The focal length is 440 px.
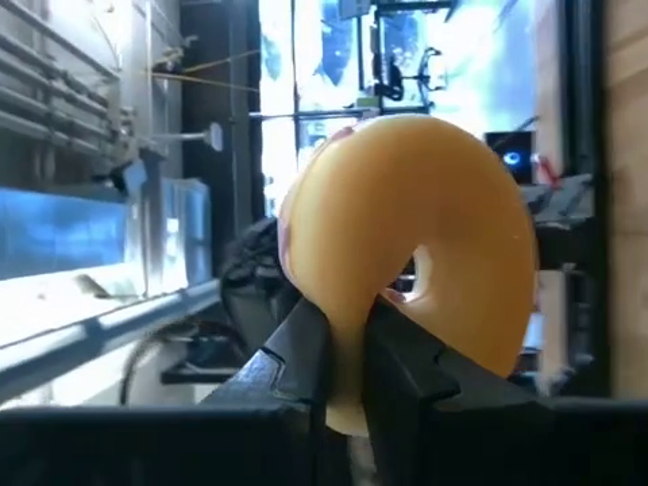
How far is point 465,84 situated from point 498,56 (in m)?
0.749

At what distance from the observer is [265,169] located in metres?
4.475

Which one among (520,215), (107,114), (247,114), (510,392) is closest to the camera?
(510,392)

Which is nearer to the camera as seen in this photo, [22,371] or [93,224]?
[22,371]

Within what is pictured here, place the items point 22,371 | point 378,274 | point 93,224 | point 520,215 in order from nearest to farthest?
point 378,274 < point 520,215 < point 22,371 < point 93,224

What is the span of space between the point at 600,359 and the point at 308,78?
14.134ft

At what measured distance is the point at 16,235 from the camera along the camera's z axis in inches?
77.73

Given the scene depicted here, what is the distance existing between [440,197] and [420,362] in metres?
0.047

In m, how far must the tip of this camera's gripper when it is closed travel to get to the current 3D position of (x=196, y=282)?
4.343

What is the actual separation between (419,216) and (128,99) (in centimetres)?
411.2

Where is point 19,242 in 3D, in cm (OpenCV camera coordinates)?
(-143.6, -0.3, 199.6)

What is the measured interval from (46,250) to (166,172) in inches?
81.42

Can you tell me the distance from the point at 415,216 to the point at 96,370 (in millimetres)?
3359

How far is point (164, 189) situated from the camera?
390.1 centimetres

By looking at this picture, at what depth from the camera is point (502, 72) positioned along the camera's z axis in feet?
9.800

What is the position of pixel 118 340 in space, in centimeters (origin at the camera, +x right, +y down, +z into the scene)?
(-113.4, 53.8, 236.0)

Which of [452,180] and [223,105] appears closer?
[452,180]

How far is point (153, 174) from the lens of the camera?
3.807 m

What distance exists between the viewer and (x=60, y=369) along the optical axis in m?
1.886

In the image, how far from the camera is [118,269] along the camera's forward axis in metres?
3.252

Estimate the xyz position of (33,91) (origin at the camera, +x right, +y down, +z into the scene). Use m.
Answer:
(-1.820, -0.950, 2.648)

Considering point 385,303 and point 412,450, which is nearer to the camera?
point 412,450

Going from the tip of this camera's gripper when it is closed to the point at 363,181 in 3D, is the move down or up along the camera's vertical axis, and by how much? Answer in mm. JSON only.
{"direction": "up", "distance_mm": 32}

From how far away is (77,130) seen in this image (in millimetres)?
3073

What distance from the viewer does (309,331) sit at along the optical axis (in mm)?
81

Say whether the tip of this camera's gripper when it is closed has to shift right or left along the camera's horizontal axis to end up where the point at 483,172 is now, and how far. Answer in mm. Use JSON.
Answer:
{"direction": "right", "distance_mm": 33}

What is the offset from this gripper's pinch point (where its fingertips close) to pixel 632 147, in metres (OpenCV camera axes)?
(0.311, -0.117, 0.351)
